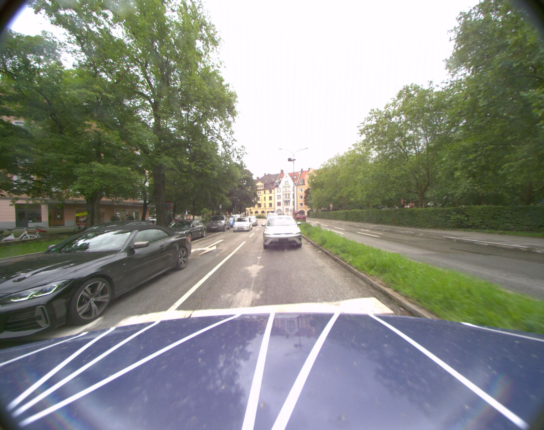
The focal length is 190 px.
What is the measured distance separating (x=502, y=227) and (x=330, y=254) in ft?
44.5

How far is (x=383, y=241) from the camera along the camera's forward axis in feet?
38.0

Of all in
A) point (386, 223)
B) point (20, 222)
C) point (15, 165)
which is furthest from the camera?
point (20, 222)

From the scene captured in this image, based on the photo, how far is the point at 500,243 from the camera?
9588 millimetres

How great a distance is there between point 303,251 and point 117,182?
1404 cm

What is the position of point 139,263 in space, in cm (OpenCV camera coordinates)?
(-275, 95, 392)

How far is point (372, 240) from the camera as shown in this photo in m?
12.0

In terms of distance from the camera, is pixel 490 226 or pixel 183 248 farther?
pixel 490 226

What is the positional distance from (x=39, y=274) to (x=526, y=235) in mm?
19912

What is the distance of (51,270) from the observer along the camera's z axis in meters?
3.01

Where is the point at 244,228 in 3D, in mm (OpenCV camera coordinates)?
(-2805, 1138, 18502)

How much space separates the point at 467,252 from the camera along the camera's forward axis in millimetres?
8327

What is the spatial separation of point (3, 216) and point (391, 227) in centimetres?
4748

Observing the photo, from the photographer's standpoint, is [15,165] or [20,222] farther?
[20,222]

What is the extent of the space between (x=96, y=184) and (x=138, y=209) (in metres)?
30.4

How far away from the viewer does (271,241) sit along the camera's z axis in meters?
8.70

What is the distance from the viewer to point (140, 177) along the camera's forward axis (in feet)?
43.2

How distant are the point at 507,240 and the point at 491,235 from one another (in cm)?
191

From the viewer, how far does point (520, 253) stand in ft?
25.4

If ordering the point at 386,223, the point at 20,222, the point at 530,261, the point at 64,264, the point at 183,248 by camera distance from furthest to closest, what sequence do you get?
the point at 20,222, the point at 386,223, the point at 530,261, the point at 183,248, the point at 64,264

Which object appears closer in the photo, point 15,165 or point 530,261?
point 530,261

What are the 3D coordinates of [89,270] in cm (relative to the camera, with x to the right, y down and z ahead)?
(-299, 86, 311)

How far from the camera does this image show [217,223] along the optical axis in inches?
760
